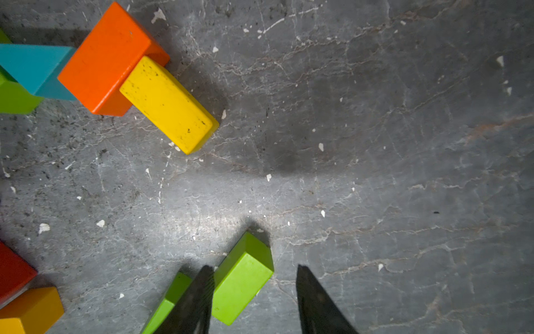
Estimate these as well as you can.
1. What's the left-right separation from the fingertips to the teal triangle? Round it.
14 centimeters left.
2. Gripper fingertips — closer to the yellow block located at <154, 92> or the orange block located at <99, 67>?
The yellow block.
3. Lateral shift needed to align the end effector with the green block located at <245, 270>? Round it.
1 centimeter left.
4. Report the distance the teal triangle lies ahead of the fingertips along the gripper's heading. Round it.
Approximately 7 centimeters.
5. Question for the scene: gripper goes 2.3 centimeters ahead in its facing direction — is the green block located at <245, 270> still beyond it? Return a boolean.
True
